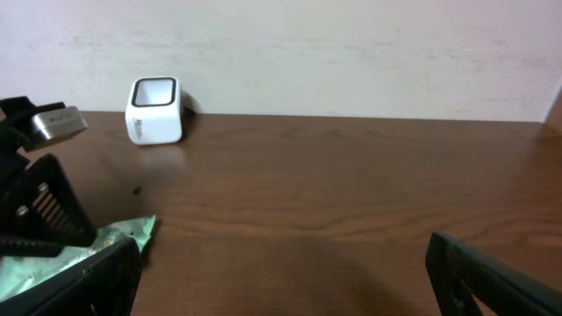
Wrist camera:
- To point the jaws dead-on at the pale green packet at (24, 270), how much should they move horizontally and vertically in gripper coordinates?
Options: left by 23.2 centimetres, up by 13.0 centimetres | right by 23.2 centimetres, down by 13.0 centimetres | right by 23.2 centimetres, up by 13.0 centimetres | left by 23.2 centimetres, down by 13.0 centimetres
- left by 23.2 centimetres, down by 13.0 centimetres
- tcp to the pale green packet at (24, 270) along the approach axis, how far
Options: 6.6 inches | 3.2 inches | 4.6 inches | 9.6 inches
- 4.6 inches
